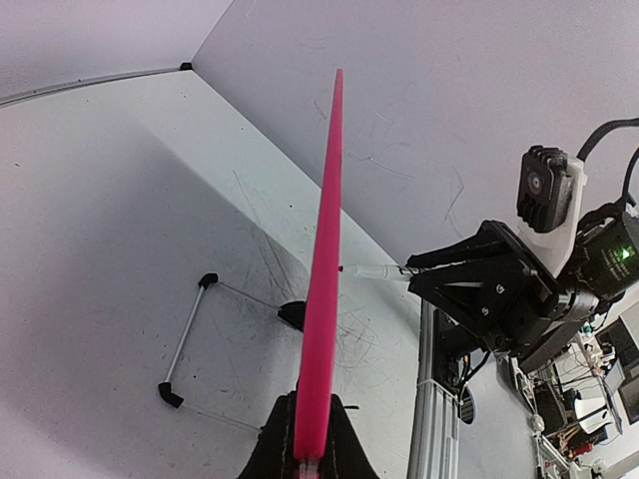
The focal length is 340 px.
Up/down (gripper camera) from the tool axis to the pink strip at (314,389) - up
